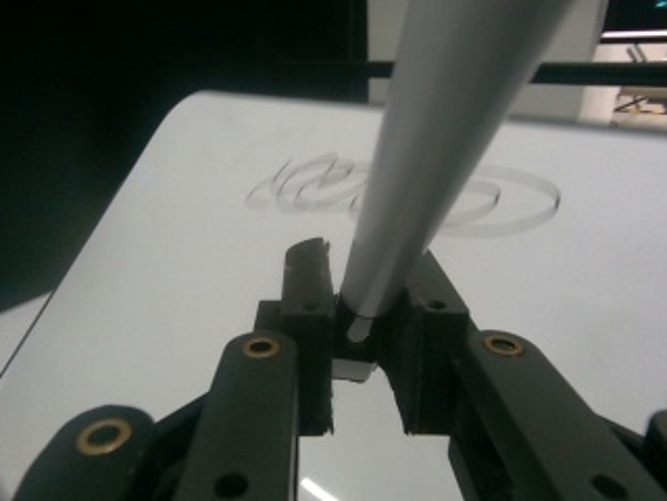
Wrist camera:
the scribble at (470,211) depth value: 20 centimeters
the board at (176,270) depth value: 27 centimeters
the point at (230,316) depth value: 23 centimeters
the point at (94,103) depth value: 84 centimeters
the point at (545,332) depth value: 16 centimeters
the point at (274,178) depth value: 27 centimeters
